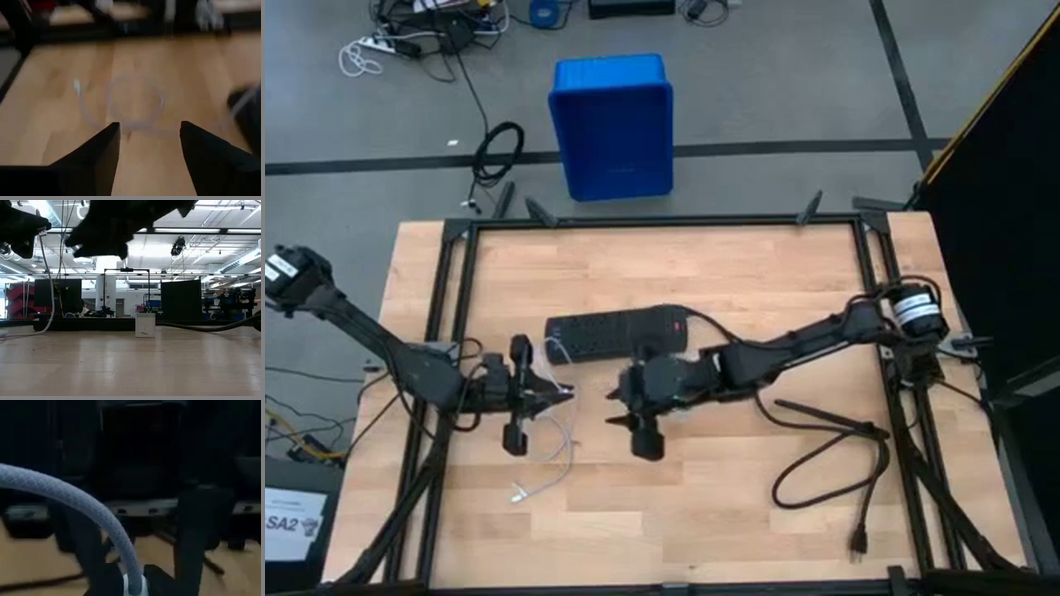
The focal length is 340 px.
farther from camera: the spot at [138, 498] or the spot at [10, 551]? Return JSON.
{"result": "spot at [10, 551]"}
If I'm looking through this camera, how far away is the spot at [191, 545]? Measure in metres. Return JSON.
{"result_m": 0.186}
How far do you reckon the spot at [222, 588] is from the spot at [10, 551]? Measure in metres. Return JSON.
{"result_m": 0.341}
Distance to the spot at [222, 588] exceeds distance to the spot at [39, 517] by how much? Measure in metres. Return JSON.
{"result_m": 0.271}
